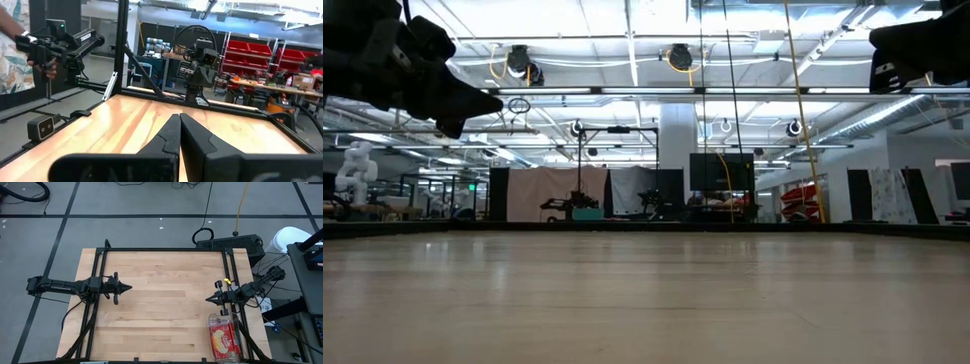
Does point [307, 106] lie beyond 20 ft of the camera? Answer in JSON.
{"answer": false}
how far away is the patterned shirt at [12, 50] from the camera in this shot
Use feet. Answer in JSON.
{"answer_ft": 6.6}
point [20, 10] vs point [259, 60], which is further away
Answer in JSON.
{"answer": "point [259, 60]"}
Distance of point [269, 103] from the lens (feet)? Answer in JSON.
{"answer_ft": 9.6}
How far away does point [37, 10] sit from the point where this was shot (feet)? Answer in JSON.
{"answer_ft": 7.5}
What is the distance between the camera and point [221, 23] (feet)? Answer in JSON.
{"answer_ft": 15.4}
Is point [192, 81] at less than 4 ft from the camera? Answer in JSON.
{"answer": true}
